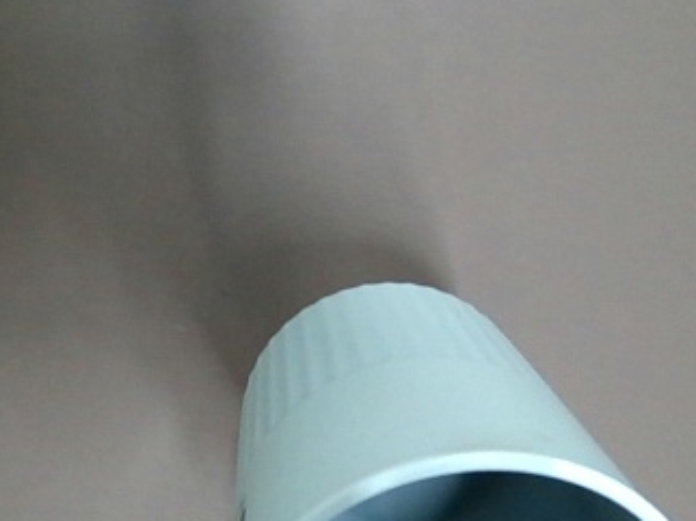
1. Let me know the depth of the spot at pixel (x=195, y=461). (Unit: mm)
Approx. 242 mm.
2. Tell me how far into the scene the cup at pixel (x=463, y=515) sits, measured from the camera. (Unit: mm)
Approx. 225 mm.
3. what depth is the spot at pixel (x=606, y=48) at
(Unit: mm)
Approx. 245 mm.
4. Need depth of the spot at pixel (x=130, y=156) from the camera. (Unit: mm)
Approx. 235 mm.
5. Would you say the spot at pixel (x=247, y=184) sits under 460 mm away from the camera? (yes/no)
Yes.
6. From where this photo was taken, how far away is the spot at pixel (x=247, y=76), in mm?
Approx. 239 mm.
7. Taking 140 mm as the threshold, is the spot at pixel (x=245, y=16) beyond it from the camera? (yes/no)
Yes.
